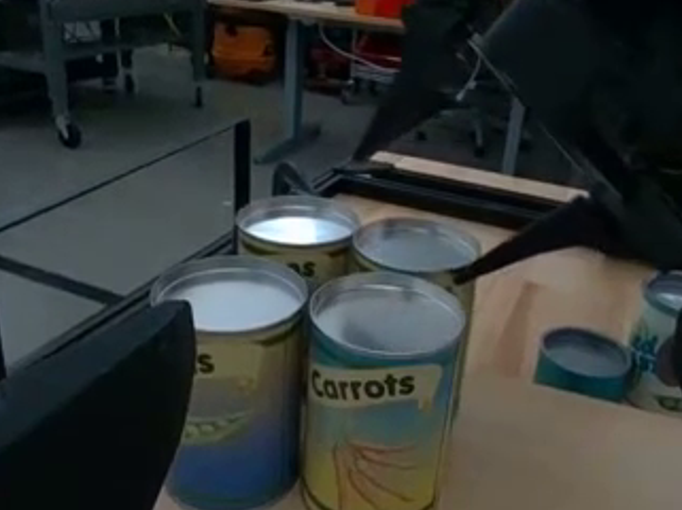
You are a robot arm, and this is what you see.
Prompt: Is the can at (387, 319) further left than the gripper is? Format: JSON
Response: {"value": true}

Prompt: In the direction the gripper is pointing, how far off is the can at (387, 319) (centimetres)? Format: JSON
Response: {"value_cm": 16.8}

